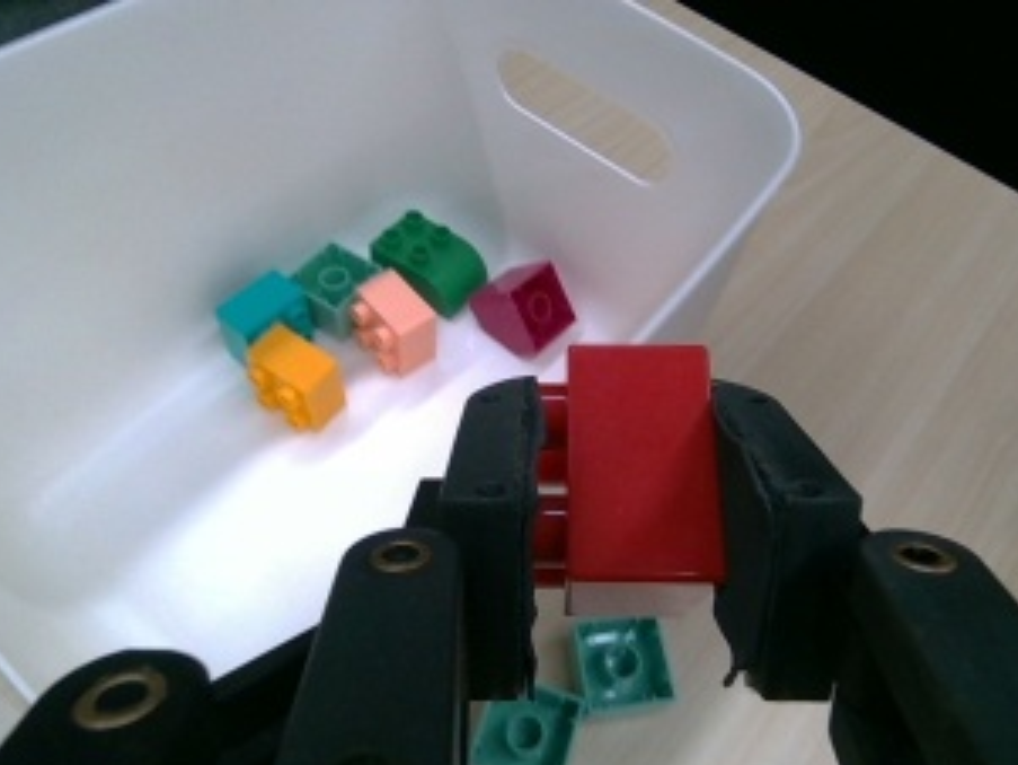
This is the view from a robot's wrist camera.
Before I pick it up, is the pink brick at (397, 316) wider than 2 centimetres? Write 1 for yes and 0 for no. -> 1
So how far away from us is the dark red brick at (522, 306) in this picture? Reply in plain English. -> From the viewpoint of this photo, the dark red brick at (522, 306) is 32.1 centimetres away.
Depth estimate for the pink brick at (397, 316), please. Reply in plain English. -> Measured from the camera, the pink brick at (397, 316) is 30.3 centimetres away.
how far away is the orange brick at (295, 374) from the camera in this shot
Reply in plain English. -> Relative to the camera, the orange brick at (295, 374) sits at a depth of 28.2 centimetres.
